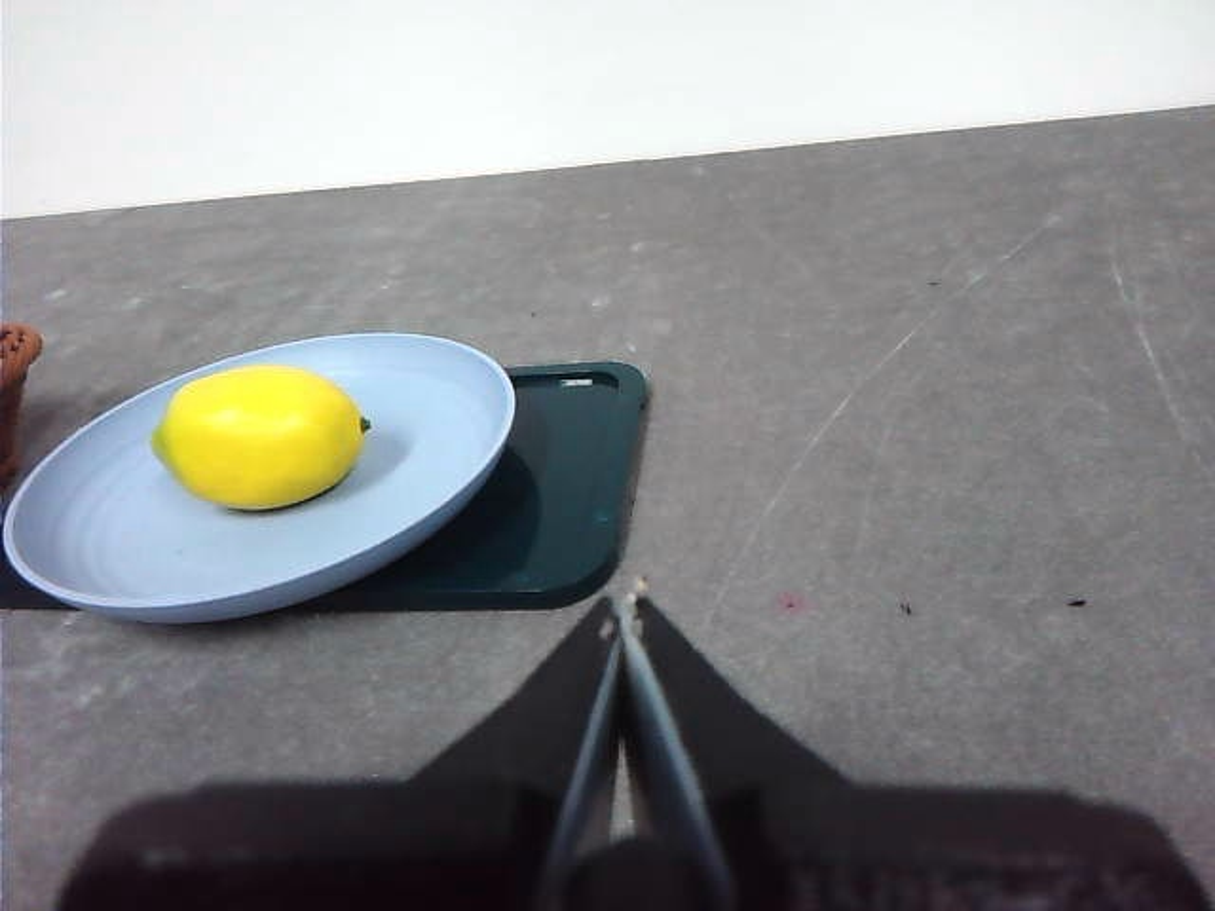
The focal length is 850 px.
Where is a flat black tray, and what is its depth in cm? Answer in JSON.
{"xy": [553, 503], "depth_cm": 34.2}
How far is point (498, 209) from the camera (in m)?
0.662
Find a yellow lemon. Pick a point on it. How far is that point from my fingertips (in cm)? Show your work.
Where the fingertips would meet: pixel (629, 658), depth ≈ 12.3 cm
Yellow lemon: pixel (257, 439), depth ≈ 32.4 cm
Forward = object depth - fingertip depth = 32.4 - 12.3 = 20.1 cm
Right of the fingertips ≈ -13.9 cm
Down from the fingertips ≈ -3.5 cm
Straight-line distance = sqrt(forward^2 + right^2 + down^2) = sqrt(20.1^2 + (-13.9)^2 + (-3.5)^2) = 24.7 cm
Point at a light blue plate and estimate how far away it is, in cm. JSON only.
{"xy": [114, 539], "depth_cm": 34.2}
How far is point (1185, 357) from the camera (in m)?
0.380
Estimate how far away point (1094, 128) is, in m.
0.656
